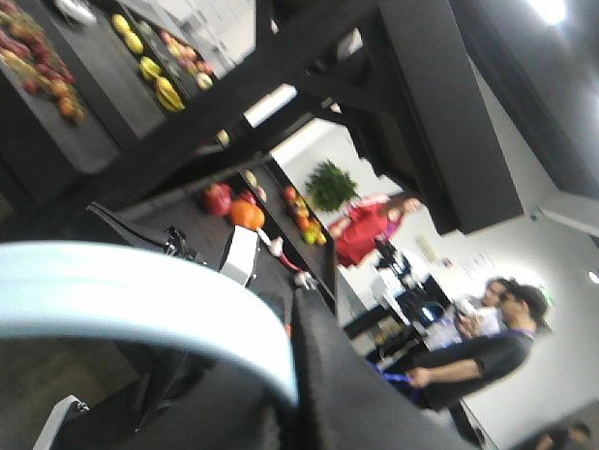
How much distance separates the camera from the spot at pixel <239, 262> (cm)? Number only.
40.3

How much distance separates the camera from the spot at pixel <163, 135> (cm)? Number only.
88.3

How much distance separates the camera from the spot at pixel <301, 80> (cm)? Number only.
81.9

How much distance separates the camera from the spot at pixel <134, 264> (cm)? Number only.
7.1

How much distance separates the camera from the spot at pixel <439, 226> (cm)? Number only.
86.4

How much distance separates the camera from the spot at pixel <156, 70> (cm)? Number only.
199.4

